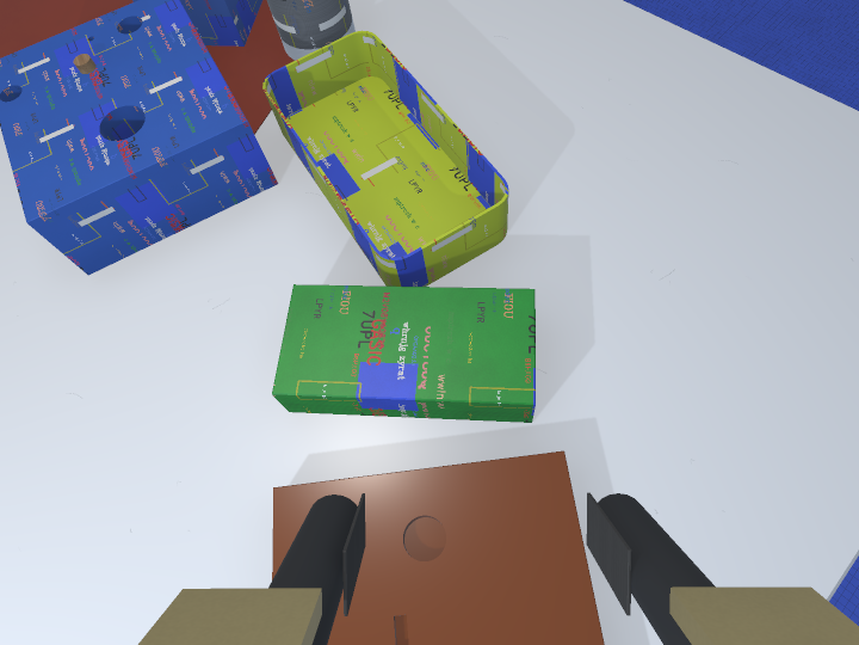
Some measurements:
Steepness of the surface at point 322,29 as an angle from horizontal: 90 deg
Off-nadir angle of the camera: 27 deg
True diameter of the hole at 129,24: 20 mm
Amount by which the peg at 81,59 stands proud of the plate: 8 mm
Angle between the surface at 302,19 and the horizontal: 90 deg
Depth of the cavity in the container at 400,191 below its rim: 42 mm
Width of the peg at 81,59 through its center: 12 mm
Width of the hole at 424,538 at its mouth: 23 mm
